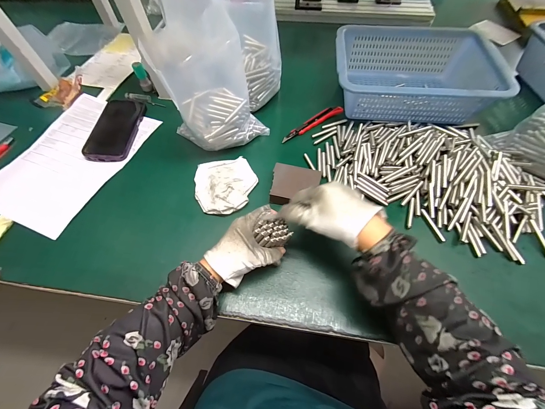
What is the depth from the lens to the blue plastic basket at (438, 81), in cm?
52.4
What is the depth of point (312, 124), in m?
0.507
